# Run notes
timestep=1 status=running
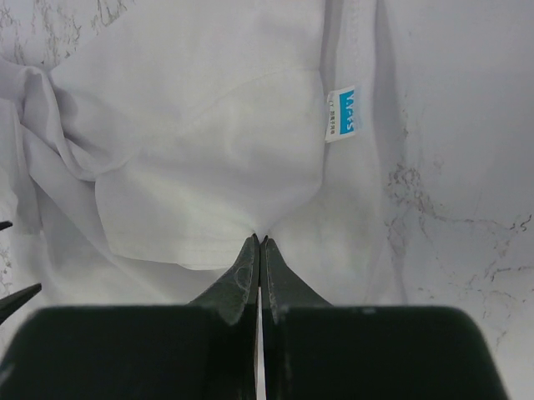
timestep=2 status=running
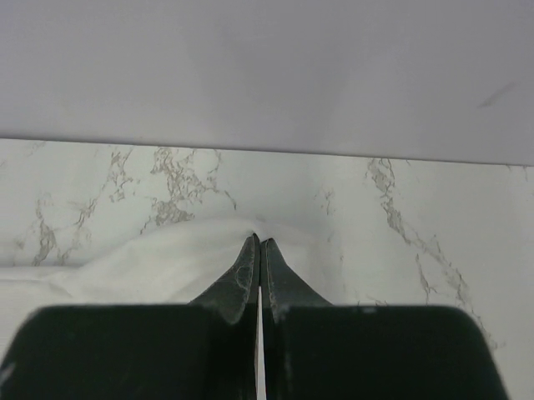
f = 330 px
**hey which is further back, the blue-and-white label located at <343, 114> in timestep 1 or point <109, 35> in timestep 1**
point <109, 35> in timestep 1

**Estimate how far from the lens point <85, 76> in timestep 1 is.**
249 millimetres

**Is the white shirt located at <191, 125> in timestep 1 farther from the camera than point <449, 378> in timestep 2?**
yes

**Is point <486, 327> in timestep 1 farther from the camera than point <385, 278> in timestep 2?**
no

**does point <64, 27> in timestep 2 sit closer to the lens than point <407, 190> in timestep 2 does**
yes

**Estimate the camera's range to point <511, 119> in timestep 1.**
135 millimetres

